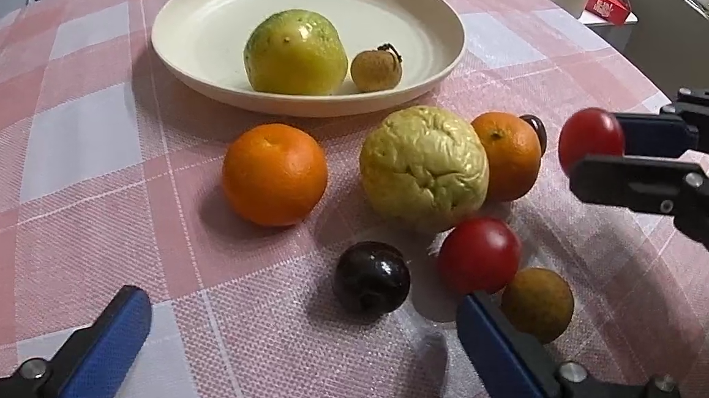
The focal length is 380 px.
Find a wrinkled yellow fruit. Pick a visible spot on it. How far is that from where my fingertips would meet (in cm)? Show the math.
Where the fingertips would meet: pixel (301, 281), depth ≈ 13.1 cm
Wrinkled yellow fruit: pixel (422, 164), depth ≈ 12.7 cm
Ahead = object depth - fingertip depth = 12.7 - 13.1 = -0.4 cm
Right of the fingertips ≈ 4.2 cm
Down from the fingertips ≈ -4.1 cm
Total distance = √(ahead² + right² + down²) = √((-0.4)² + 4.2² + (-4.1)²) = 5.9 cm
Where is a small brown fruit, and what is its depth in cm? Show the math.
Position in the image: (375, 70)
Edges: (352, 78), (401, 61)
Apparent size = √((401 - 352)² + (78 - 61)²) = 52 px
Actual size ≈ 2.9 cm
Depth = focal length × actual size / apparent size = 380 × 2.9 / 52 = 21.2 cm
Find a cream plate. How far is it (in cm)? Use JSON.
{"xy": [201, 32], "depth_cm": 26.0}
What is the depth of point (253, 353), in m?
0.13
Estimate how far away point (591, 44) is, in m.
0.30
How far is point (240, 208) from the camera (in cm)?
15.3
